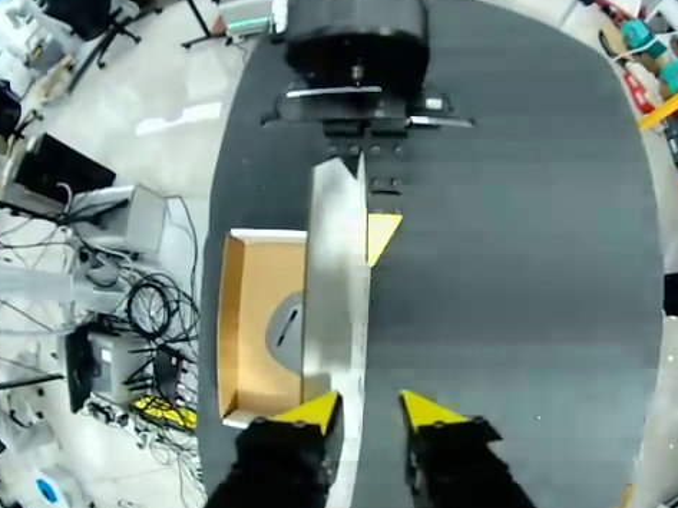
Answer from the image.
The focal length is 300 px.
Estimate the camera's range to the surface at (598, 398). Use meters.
Looks like 0.259 meters.
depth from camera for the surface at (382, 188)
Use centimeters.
The camera is 17.8 centimeters from the surface at (382, 188).
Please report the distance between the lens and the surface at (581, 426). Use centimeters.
It's about 25.5 centimeters away.
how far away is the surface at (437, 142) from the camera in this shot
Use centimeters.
Estimated at 33.0 centimeters.
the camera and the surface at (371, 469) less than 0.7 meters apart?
Yes.
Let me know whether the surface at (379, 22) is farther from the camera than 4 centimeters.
Yes.
